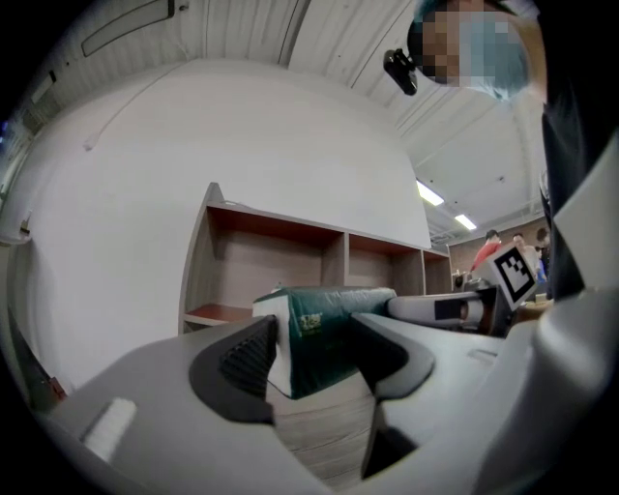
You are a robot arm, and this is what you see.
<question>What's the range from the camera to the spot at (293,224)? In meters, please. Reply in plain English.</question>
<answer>Estimated at 0.314 m.</answer>
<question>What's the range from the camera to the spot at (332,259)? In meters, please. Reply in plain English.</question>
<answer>Estimated at 0.376 m.</answer>
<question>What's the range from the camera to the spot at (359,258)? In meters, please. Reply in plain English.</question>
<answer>Estimated at 0.487 m.</answer>
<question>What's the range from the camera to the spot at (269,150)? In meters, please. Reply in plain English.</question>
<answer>Estimated at 0.489 m.</answer>
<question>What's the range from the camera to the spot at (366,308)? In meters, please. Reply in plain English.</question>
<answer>Estimated at 0.128 m.</answer>
